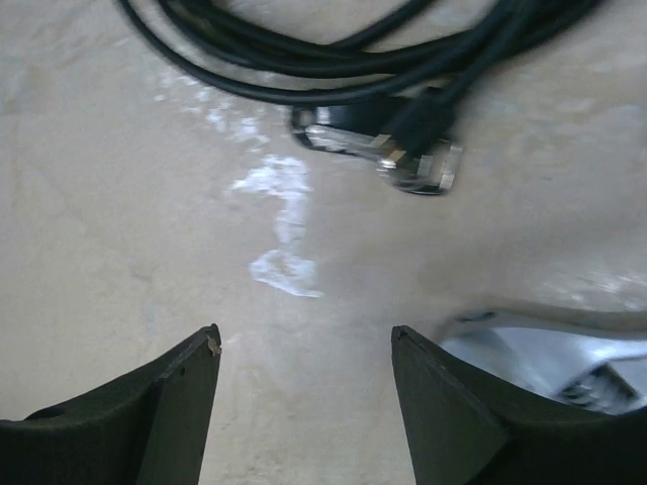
Of the spot at (628, 461) and the spot at (621, 332), the camera is closer to the spot at (628, 461).
The real-world distance between the spot at (628, 461) and the spot at (232, 172) is approximately 16 centimetres.
The actual distance between the spot at (123, 400) and the spot at (469, 20) is close to 14 centimetres.
